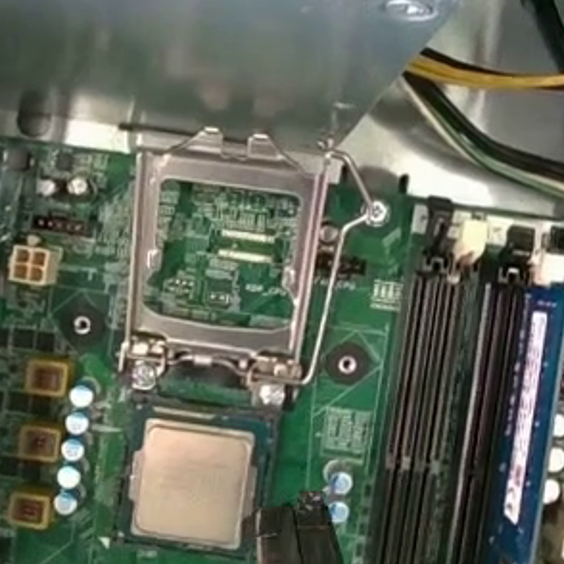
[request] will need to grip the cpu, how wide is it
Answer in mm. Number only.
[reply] 34
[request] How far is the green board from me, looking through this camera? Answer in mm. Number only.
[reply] 215
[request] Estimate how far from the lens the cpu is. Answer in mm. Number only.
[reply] 209
